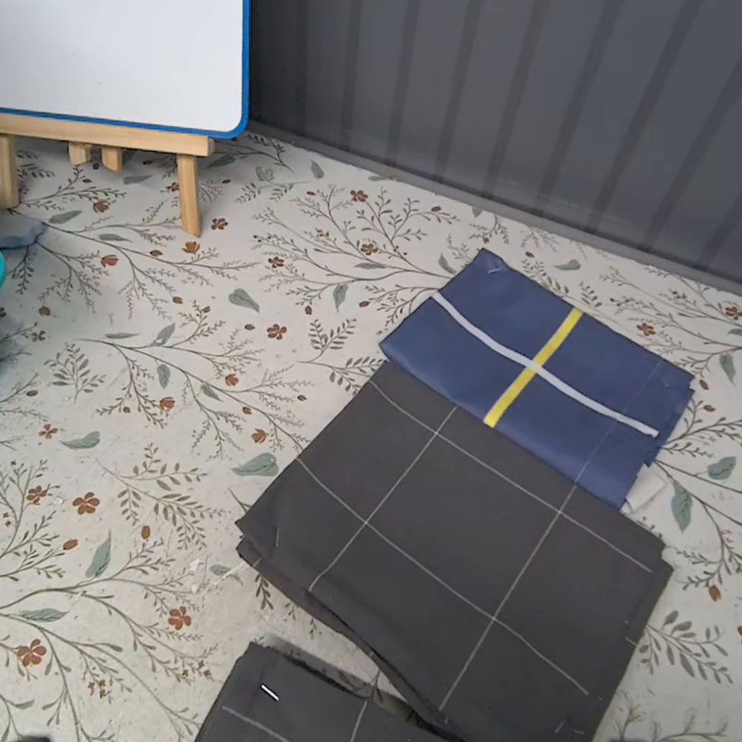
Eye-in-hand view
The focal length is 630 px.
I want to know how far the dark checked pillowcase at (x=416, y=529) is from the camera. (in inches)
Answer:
It's about 16.5 in away.
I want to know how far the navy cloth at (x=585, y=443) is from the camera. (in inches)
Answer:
It's about 18.1 in away.
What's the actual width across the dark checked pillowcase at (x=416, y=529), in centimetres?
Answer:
Around 23.8 cm across.
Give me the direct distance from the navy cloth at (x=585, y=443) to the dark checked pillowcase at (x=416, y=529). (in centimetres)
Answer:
Estimated: 14.4 cm.
